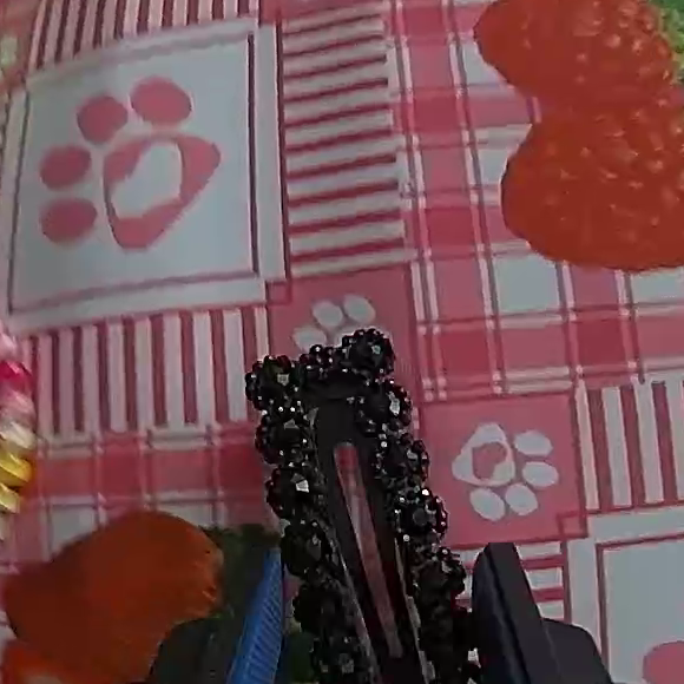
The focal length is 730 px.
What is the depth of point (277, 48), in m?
0.157
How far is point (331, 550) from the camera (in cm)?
11.5
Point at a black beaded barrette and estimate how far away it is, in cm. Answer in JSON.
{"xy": [396, 658], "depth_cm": 11.7}
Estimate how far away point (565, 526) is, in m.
0.135
